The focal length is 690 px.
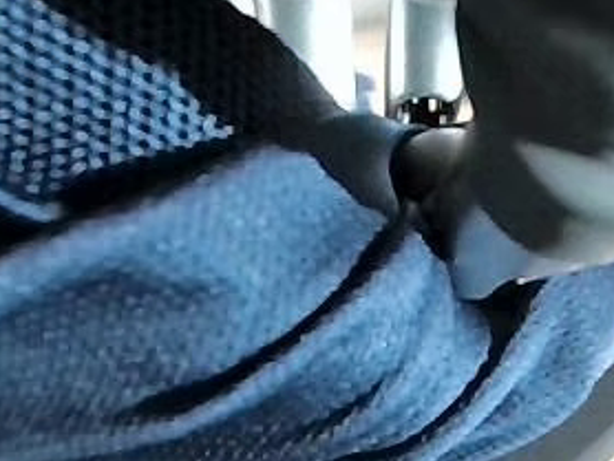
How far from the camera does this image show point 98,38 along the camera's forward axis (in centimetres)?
7.3

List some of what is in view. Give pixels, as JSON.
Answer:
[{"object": "blue cloth", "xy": [54, 318]}]

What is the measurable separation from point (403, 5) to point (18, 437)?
0.336 feet

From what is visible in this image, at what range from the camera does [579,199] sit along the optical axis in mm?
67

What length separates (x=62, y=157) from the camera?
0.229 feet

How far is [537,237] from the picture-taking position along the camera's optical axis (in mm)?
74

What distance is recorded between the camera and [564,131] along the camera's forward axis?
0.064 metres

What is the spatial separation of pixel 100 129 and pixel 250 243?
19mm

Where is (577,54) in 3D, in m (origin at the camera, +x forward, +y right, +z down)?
(0.058, 0.022, -0.014)

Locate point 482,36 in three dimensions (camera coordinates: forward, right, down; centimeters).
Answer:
(6.5, 1.6, -1.7)

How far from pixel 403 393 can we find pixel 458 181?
26 mm

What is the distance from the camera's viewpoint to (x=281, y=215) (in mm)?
75

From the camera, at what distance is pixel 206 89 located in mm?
76

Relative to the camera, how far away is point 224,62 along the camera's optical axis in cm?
7.7
